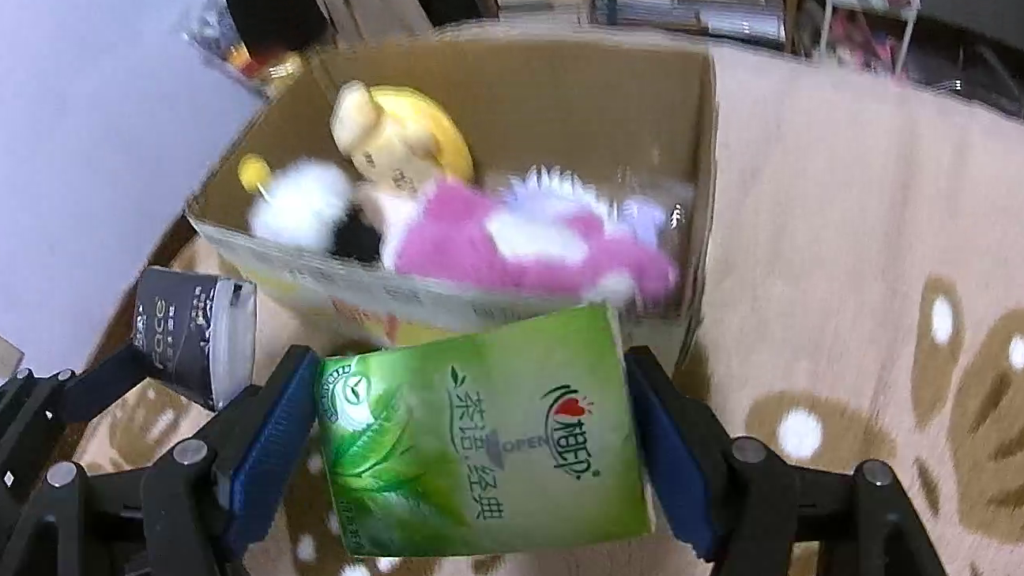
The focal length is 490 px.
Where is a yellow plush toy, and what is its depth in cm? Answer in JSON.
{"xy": [390, 129], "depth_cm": 24.8}
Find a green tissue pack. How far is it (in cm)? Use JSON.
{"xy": [495, 440], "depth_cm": 9.4}
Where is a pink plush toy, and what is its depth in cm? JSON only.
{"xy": [452, 233], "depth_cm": 18.1}
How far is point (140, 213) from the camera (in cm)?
97.0
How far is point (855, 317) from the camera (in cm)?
20.5
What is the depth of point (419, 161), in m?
0.27
